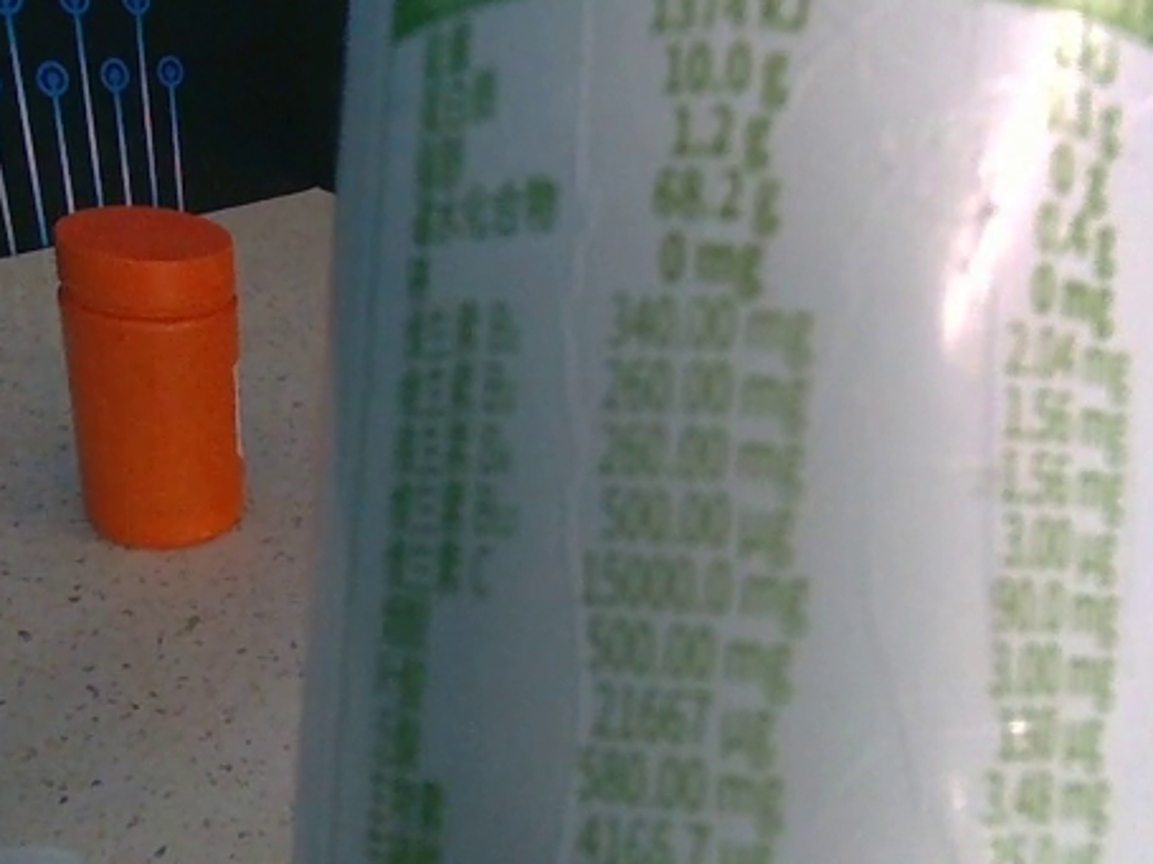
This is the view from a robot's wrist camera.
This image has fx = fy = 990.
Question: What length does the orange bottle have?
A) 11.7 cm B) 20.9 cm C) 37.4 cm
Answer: A

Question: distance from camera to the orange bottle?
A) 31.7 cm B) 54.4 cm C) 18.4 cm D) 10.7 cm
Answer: A

